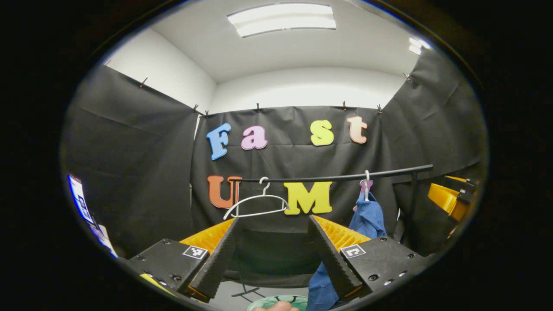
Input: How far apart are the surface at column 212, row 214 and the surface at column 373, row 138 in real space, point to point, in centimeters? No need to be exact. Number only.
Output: 144
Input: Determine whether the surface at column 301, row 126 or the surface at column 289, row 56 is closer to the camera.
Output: surface at column 301, row 126
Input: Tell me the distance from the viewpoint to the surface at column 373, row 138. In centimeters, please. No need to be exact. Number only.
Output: 89
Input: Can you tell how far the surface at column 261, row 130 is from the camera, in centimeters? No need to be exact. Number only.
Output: 102
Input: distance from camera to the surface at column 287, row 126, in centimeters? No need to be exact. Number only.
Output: 101
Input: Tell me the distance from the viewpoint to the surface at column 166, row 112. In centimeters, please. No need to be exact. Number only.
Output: 68
